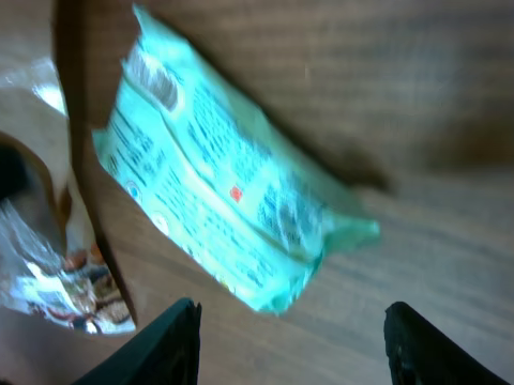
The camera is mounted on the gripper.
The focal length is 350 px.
<question>After rotating the image 180 degrees, is the green packet at <230, 190> on the left or right of the barcode at <149, 73>?
A: right
B: left</question>
<answer>B</answer>
<question>A crop window starts centred on the image; to bring it closer to the barcode at <149, 73>, should it slide left or right?
A: left
B: right</question>
<answer>A</answer>
<question>Which of the barcode at <149, 73> or the green packet at <230, 190> survives longer if the picture is cropped downward from its top?
A: the green packet
B: the barcode</question>
<answer>A</answer>
<question>Which half, bottom or top, does the snack bag at <34, 267> occupy after the frame is given a three-quarter turn clockwise?
A: top
B: bottom</question>
<answer>B</answer>
<question>Suppose the planner mirrors the frame horizontally. Which side, right or left, holds the snack bag at <34, 267>?
A: right
B: left</question>
<answer>A</answer>
<question>Ranked by vertical place in the image, with rank 1 nearest the top edge, which of the barcode at <149, 73> or the green packet at <230, 190> has the lower-numbered rank?
A: the green packet
B: the barcode</question>
<answer>B</answer>
